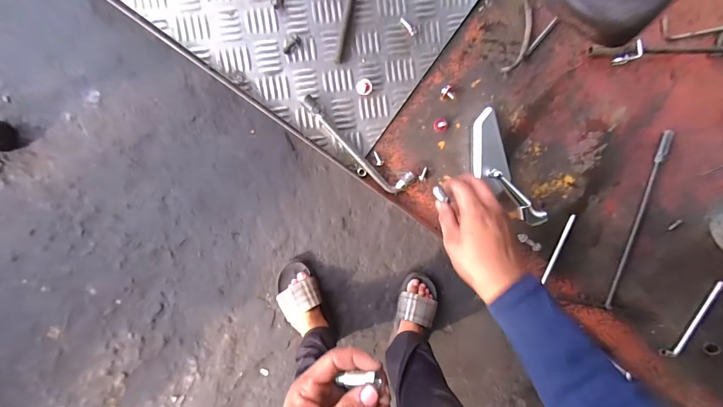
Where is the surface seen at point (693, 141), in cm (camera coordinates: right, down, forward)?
(50.7, -9.4, 47.9)

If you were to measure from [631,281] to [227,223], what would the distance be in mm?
868

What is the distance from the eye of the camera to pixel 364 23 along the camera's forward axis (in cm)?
41.3

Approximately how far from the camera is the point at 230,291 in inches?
34.08

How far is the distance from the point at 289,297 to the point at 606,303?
2.220ft

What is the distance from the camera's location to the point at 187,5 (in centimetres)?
38.7

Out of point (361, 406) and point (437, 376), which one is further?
point (437, 376)

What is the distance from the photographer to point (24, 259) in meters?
0.812

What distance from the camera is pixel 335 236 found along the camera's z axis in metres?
0.878

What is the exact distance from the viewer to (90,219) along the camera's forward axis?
807 millimetres

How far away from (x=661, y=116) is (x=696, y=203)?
0.527 ft

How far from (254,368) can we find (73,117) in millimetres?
798

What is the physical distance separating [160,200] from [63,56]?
15.43 inches

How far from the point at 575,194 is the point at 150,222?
0.942 meters

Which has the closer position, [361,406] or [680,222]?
[361,406]

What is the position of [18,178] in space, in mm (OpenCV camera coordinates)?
(-860, -64, 785)

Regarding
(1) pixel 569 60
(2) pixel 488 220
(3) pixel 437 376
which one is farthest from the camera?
(3) pixel 437 376

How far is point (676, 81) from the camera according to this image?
18.73 inches

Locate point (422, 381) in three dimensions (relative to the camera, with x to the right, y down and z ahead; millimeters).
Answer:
(144, 417, 734)

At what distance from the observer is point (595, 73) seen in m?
0.460

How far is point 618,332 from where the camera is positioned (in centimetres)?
51.7

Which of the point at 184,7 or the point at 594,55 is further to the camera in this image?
the point at 594,55

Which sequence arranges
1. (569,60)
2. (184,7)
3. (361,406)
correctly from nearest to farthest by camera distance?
1. (361,406)
2. (184,7)
3. (569,60)
